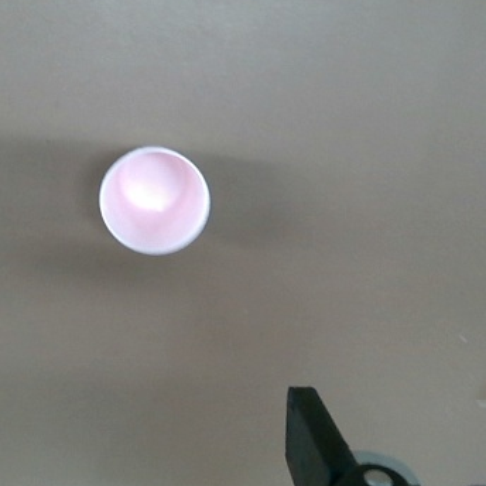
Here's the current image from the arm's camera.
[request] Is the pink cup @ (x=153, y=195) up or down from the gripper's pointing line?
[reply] Up.
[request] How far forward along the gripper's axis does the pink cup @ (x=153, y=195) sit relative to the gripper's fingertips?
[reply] 28.9 cm.
